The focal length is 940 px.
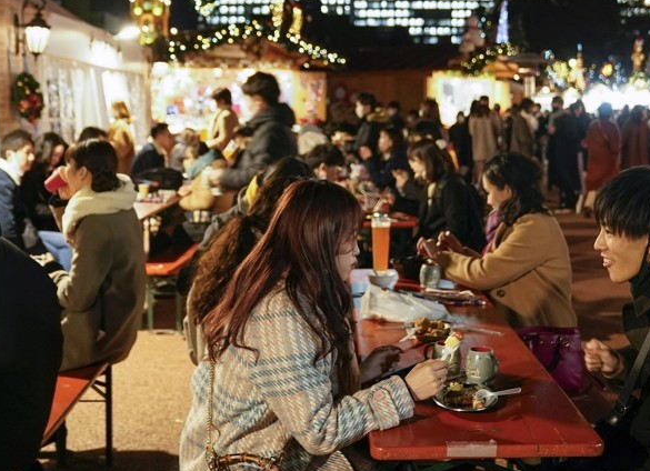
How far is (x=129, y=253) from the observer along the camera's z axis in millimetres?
4549

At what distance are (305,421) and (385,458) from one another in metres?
0.23

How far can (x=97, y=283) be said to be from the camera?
443cm

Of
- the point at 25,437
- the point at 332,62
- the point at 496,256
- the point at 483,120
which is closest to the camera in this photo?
the point at 25,437

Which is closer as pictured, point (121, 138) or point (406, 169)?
point (406, 169)

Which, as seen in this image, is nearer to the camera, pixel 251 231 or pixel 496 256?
pixel 251 231

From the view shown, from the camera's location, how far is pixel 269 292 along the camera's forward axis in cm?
252

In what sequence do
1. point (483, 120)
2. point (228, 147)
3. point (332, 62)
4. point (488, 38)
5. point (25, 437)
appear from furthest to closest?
point (488, 38), point (332, 62), point (483, 120), point (228, 147), point (25, 437)

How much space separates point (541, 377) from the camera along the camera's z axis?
302 centimetres

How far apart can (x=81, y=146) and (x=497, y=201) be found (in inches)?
84.5

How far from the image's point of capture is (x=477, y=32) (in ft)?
89.2

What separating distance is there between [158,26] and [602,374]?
15.5 metres

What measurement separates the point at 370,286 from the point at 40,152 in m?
4.77

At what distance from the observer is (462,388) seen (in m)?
2.83

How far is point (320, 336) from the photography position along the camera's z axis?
252 centimetres

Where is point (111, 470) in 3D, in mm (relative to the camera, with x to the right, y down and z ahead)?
(-1021, 1125, 4668)

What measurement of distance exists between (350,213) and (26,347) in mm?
1199

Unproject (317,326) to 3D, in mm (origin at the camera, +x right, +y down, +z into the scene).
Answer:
(-19, 239, 2522)

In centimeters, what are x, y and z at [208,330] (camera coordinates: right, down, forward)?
(-32, 26, 262)

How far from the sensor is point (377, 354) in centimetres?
326

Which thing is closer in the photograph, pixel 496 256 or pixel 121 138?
pixel 496 256

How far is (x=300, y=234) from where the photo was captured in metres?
2.55

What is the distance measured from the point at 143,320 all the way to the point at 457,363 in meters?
4.83
